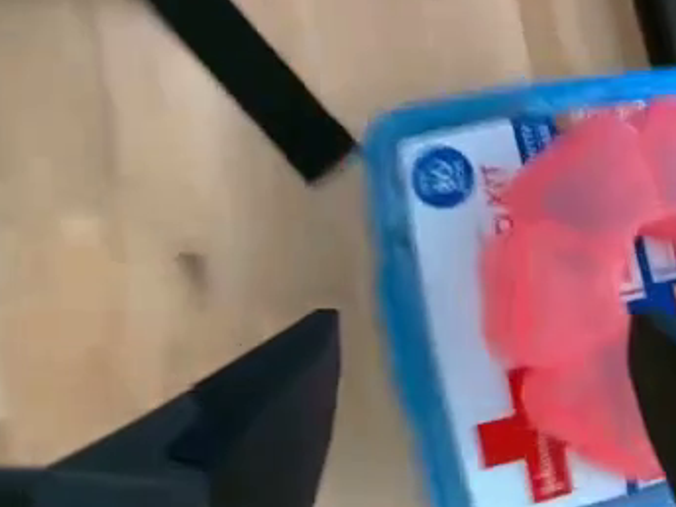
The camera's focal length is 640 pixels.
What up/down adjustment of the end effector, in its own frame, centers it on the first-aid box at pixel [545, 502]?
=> down 8.7 centimetres
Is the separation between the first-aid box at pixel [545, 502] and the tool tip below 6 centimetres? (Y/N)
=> N
